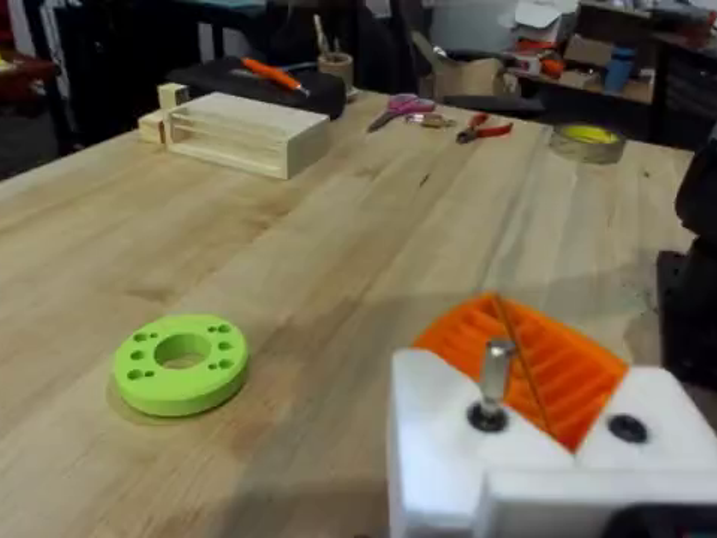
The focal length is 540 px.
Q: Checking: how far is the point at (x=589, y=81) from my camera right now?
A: I'd estimate 2.18 metres.
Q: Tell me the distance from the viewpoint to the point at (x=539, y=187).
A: It's roughly 0.70 metres from the lens.
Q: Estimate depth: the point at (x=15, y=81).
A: I'd say 1.34 metres.
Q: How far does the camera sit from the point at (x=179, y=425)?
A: Its depth is about 0.35 metres.
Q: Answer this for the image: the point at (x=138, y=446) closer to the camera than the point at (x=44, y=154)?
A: Yes
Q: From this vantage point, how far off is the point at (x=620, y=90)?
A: Roughly 2.13 metres.
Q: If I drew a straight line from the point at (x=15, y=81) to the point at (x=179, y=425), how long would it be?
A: About 1.34 metres apart.
